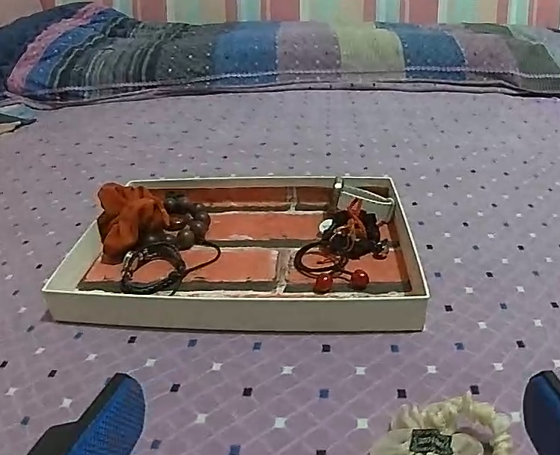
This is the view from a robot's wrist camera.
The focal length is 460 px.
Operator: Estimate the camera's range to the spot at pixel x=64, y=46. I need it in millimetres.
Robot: Close to 1297 millimetres.
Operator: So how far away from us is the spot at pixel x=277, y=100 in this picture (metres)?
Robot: That's 1.051 metres.
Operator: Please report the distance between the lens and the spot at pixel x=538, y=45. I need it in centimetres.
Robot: Its depth is about 118.4 centimetres.
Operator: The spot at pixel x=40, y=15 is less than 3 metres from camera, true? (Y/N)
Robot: Y
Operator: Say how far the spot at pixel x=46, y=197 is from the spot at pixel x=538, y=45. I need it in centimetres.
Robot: About 136.5 centimetres, straight-line.
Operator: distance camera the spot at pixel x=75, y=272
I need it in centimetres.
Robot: 43.5 centimetres, roughly.
